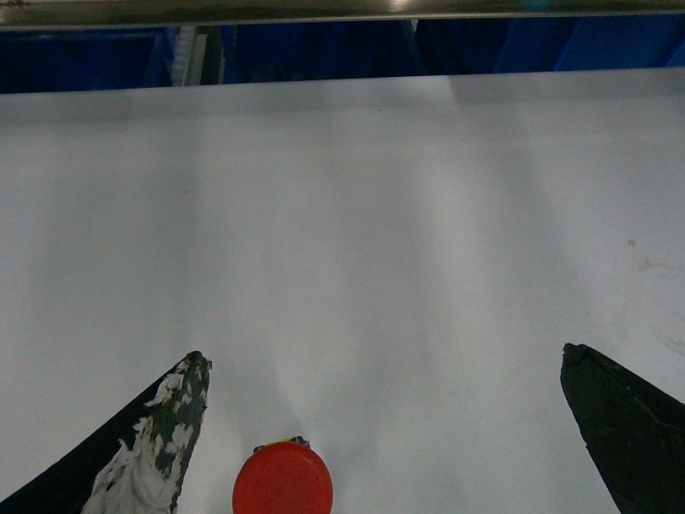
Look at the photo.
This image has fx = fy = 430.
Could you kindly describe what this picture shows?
Two dark, worn gripper fingers are over a plain whitish surface with a round red object near the bottom, and blue objects and a metallic bar are visible along the top.
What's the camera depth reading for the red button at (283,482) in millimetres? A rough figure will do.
157 mm.
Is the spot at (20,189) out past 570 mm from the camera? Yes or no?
No.
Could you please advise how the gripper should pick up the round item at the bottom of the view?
Center it between the two fingers and close them gently around its sides.
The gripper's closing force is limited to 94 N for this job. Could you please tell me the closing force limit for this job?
The closing force limit is 94 N.
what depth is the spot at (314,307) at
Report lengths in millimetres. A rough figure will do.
265 mm.
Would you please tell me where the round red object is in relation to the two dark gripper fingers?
Between the two fingers
